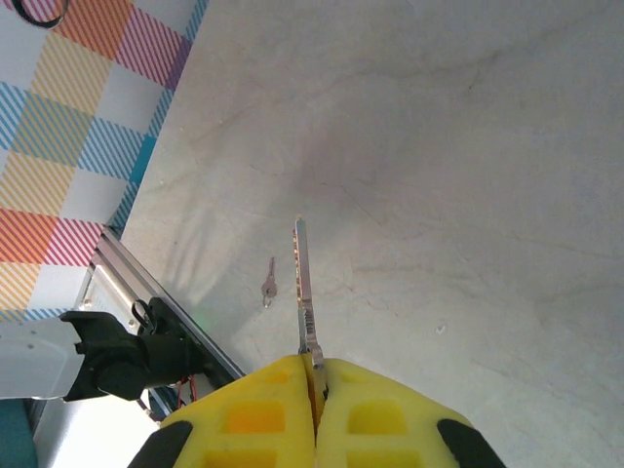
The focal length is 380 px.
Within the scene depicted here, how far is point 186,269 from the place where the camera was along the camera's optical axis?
0.52 meters

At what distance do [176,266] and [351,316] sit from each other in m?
0.28

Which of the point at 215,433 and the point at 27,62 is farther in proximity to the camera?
the point at 27,62

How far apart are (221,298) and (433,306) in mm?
259

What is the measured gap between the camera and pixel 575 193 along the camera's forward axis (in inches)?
10.49

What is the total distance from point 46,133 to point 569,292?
65.9 centimetres

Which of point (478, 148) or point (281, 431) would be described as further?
point (478, 148)

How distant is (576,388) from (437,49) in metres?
0.29

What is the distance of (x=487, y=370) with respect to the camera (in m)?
0.28

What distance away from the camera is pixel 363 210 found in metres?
0.37

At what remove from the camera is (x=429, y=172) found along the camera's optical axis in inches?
13.08

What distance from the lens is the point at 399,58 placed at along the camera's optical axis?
365 mm

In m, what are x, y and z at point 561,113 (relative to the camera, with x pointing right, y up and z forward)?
(0.186, 0.089, 0.278)

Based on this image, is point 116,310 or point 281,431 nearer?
point 281,431

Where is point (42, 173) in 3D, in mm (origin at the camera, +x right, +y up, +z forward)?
(-399, 94, 571)

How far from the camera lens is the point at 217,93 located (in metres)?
0.53

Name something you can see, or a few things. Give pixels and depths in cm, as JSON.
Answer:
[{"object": "key", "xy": [269, 289], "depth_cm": 42.3}, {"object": "tabletop", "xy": [468, 195], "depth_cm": 31.0}]

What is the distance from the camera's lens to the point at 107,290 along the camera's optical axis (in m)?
0.63
